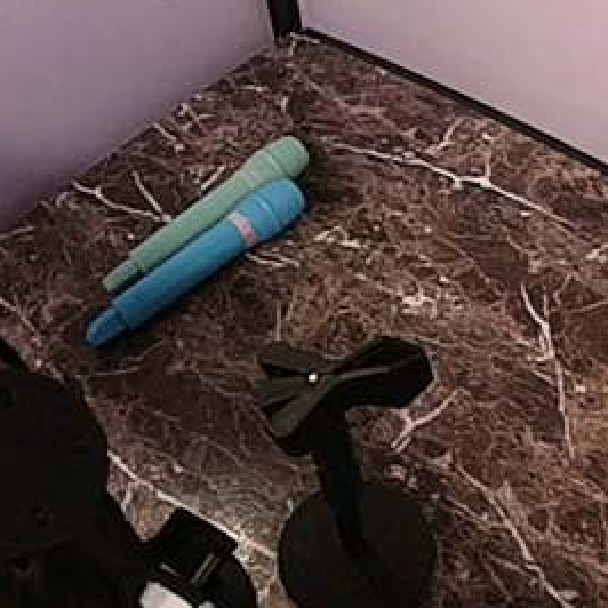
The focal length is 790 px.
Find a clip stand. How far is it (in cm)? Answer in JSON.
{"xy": [355, 547], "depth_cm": 50.3}
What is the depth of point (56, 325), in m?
0.718
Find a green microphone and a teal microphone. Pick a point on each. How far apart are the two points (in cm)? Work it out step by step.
Green microphone: pixel (284, 158), depth: about 75.3 cm
Teal microphone: pixel (275, 204), depth: about 71.6 cm
Offset in the image plane: about 5.0 cm
Depth offset = 75.3 - 71.6 = 3.7 cm
Total distance = sqrt(offset in the image plane^2 + depth offset^2) = sqrt(5.0^2 + 3.7^2) = 6.2 cm
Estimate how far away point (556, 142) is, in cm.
75.5
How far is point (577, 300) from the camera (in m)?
0.629
